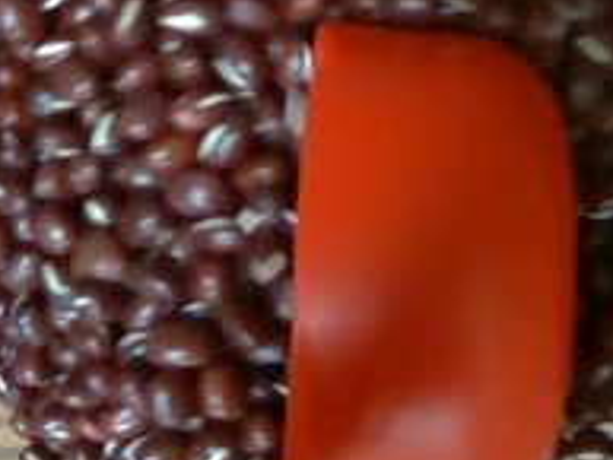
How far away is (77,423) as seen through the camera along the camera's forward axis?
0.152 metres

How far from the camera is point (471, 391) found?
107mm

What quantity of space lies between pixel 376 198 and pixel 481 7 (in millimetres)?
34

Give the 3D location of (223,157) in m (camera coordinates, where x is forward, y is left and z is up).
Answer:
(0.134, 0.011, 0.009)

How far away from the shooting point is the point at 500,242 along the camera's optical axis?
0.109m

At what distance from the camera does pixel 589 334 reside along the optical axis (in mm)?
136

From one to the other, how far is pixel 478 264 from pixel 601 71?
3.5cm

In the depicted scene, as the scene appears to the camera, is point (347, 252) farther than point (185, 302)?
No

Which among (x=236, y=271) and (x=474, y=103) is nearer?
(x=474, y=103)

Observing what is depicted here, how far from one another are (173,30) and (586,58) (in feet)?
0.171

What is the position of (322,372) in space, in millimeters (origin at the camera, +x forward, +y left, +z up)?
(104, -2, -14)

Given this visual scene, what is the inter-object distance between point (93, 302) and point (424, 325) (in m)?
0.056

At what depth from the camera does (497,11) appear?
0.416ft

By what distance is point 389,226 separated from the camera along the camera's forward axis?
10.6cm

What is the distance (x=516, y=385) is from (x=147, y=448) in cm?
6.1

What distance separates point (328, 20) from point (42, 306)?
59mm

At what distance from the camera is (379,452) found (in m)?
0.107

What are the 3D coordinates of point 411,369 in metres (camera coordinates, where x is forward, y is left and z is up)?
(0.105, -0.011, -0.014)

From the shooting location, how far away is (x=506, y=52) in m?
0.123

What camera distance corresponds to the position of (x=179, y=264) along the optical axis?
140 millimetres

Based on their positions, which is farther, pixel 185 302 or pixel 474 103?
pixel 185 302
